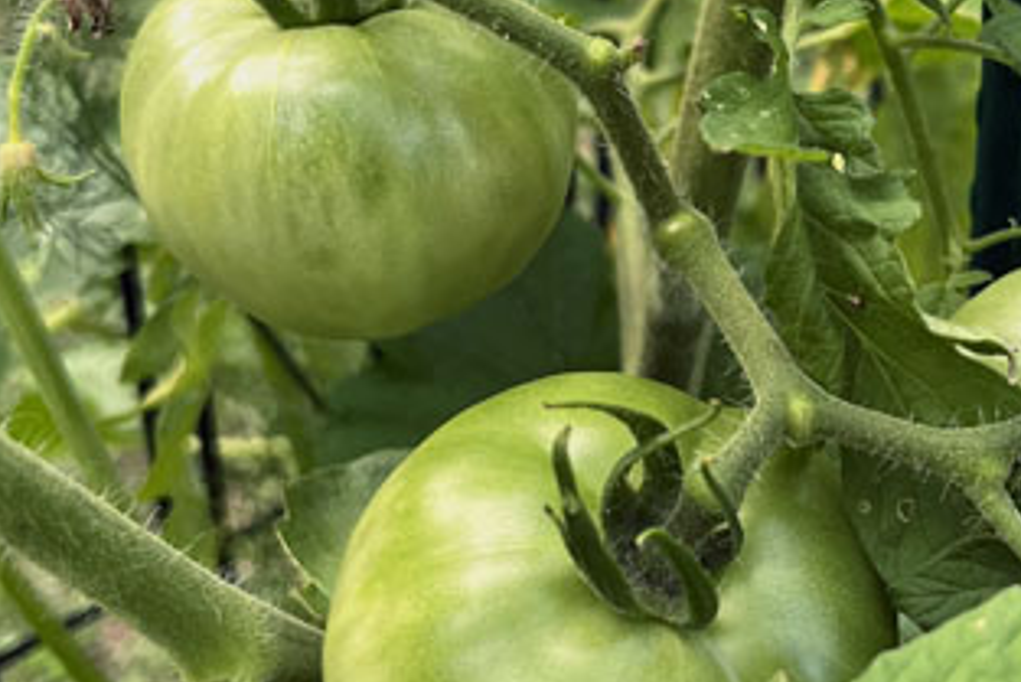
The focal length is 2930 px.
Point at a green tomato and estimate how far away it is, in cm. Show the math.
Position in the image: (543, 637)
Endpoints: (327, 677), (862, 559)
Size in pixels = √((862 − 327)² + (677 − 559)²) = 548 px
Physical size ≈ 7.3 cm
Depth = focal length × physical size ÷ size in pixels = 2930 × 7.3 ÷ 548 = 39.0 cm
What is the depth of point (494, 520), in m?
0.394
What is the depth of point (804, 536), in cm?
40.4
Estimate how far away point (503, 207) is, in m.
0.446
